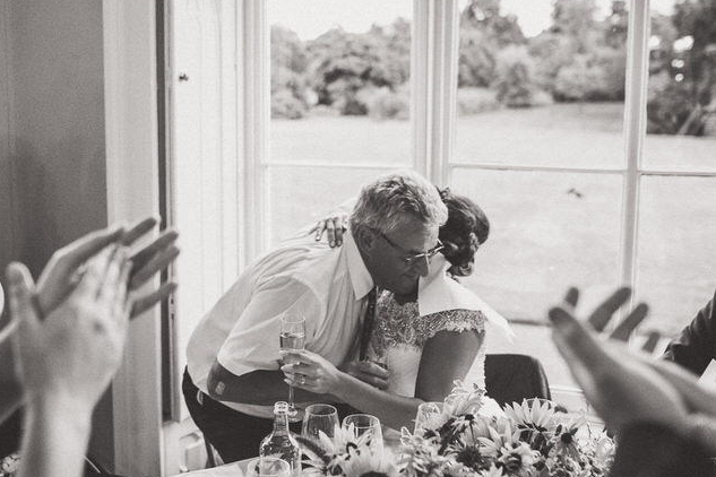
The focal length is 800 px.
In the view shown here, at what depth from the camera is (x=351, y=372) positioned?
2180 mm

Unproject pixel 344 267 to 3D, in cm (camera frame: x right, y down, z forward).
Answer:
(-4, 8, 233)

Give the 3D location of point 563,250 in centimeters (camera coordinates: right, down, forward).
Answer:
(123, 7, 487)

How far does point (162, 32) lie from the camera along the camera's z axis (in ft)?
10.2

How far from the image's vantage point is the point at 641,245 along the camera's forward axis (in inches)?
136

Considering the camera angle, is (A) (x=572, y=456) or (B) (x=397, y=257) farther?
(B) (x=397, y=257)

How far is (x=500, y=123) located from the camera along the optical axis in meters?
3.69

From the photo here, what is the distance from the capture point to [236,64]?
371 cm

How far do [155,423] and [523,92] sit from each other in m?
2.23

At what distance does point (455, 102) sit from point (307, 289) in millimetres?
1688

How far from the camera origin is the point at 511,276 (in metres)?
5.23

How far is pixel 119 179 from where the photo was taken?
307cm

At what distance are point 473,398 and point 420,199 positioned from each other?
0.95 m

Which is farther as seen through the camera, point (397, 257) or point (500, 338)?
point (500, 338)

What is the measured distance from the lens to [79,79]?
3072 millimetres

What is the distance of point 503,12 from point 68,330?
327 cm

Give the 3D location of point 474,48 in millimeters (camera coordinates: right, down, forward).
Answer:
(536, -881, 3680)

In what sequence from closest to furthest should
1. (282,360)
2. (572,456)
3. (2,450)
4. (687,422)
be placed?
(687,422) → (572,456) → (282,360) → (2,450)

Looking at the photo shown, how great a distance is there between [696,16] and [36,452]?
3437 millimetres

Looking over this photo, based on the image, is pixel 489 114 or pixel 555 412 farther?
pixel 489 114

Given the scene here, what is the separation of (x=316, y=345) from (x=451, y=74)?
178 cm

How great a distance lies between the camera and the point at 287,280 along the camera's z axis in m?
2.30

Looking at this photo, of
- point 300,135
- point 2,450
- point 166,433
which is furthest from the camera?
point 300,135
